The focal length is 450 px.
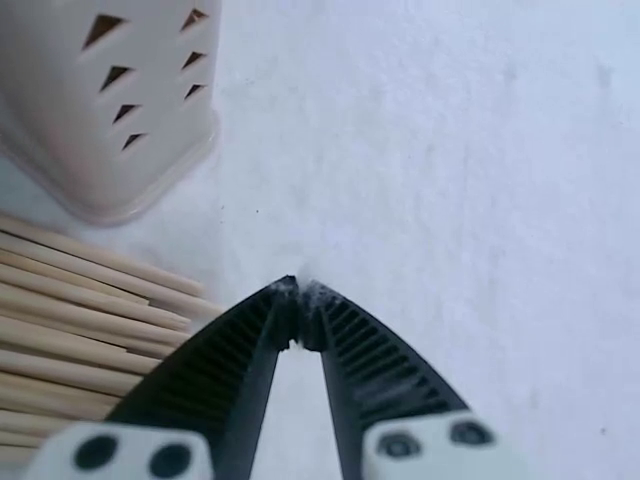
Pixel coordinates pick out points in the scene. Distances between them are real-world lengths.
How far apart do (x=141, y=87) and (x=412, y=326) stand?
13.8cm

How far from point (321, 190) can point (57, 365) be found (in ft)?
0.402

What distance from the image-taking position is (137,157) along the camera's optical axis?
0.500 feet

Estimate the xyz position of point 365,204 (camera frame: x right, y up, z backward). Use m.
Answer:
(0.017, 0.017, -0.210)

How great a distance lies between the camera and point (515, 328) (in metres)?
0.208

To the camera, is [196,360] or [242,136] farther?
[242,136]

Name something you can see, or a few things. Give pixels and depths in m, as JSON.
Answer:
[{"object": "basket wall", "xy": [109, 130], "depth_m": 0.127}]

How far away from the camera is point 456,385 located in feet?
0.631

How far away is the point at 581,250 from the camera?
0.232m

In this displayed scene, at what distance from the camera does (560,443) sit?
7.68 inches

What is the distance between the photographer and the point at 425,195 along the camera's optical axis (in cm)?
22.0

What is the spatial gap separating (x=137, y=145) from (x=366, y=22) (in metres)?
0.161

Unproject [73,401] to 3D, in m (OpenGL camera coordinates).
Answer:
(-0.086, -0.054, -0.152)

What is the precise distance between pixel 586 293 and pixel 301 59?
184mm

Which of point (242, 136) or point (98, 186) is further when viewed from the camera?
point (242, 136)

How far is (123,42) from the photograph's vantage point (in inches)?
4.09

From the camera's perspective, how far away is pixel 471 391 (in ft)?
0.634

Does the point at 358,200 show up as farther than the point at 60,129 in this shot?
Yes
